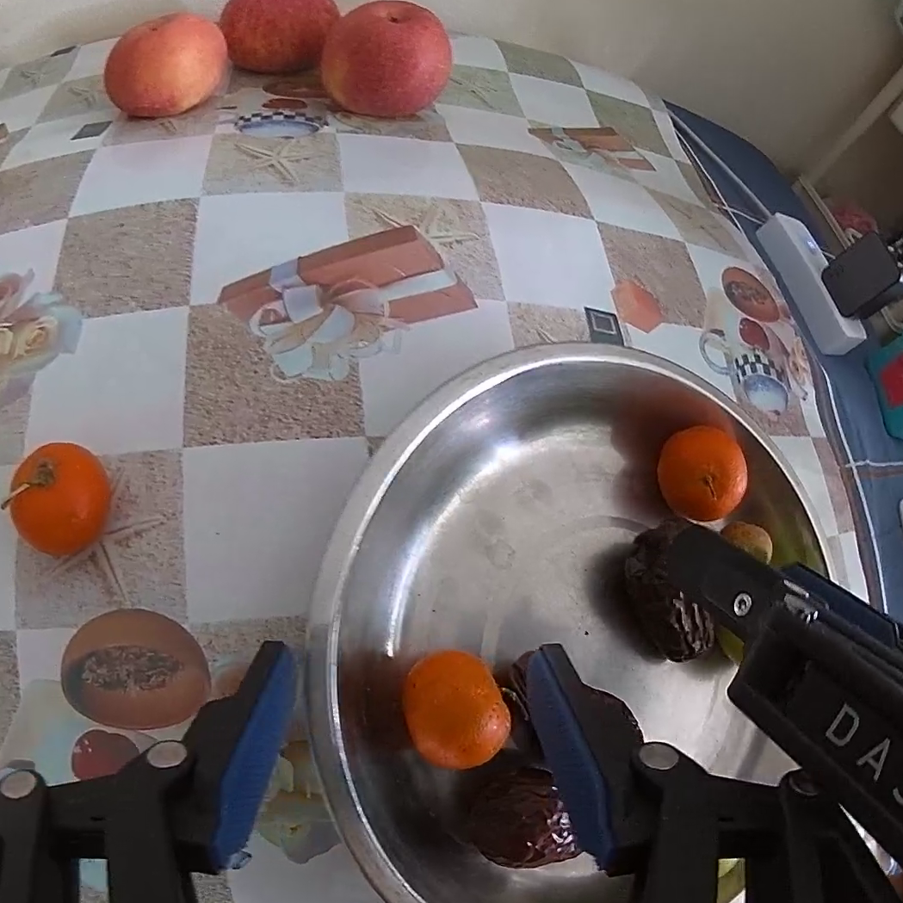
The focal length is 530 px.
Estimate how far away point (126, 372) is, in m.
0.181
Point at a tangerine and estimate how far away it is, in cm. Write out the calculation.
Pixel: (457, 717)
Edges: (408, 730), (499, 689)
Size in the image = sqrt((499 - 408)^2 + (730 - 689)^2) = 100 px
Real size ≈ 2.9 cm
Distance from the camera = focal length * real size / size in the image = 530 * 2.9 / 100 = 15.4 cm
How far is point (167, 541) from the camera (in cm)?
16.9
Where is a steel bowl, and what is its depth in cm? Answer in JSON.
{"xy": [485, 530], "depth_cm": 19.3}
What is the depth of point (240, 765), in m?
0.076
